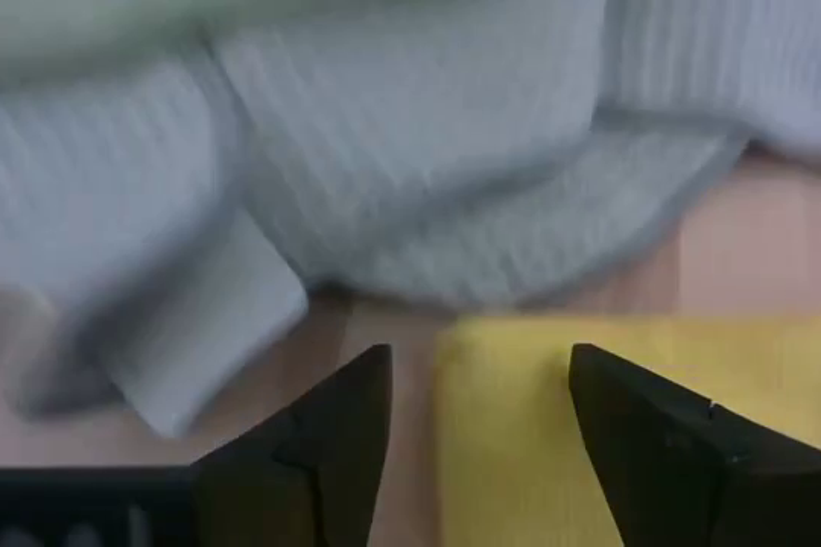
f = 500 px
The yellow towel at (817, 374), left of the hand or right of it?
Right
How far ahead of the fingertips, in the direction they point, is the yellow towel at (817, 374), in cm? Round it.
1cm
